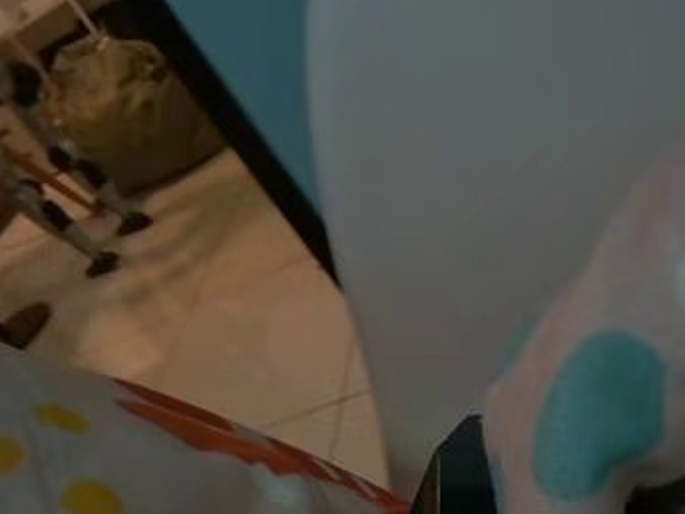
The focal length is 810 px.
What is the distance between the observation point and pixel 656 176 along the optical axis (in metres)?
0.07

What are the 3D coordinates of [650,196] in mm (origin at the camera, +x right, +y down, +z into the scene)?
(28, -6, 71)

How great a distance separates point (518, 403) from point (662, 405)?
13 millimetres

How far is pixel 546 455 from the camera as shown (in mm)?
64

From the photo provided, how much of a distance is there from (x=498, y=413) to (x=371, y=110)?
0.32 m

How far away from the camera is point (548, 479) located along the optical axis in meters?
0.06

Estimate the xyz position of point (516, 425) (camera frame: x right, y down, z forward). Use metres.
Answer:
(0.015, 0.015, 0.069)

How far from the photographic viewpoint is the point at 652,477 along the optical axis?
0.06m

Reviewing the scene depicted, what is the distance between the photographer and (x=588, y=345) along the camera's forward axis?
65 mm

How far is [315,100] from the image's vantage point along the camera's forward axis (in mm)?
396

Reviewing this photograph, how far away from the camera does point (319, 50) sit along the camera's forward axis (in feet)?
1.26

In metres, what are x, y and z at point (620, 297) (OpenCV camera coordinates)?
(0.023, 0.003, 0.066)

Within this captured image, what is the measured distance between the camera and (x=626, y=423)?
0.06 meters

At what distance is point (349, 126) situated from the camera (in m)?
0.39
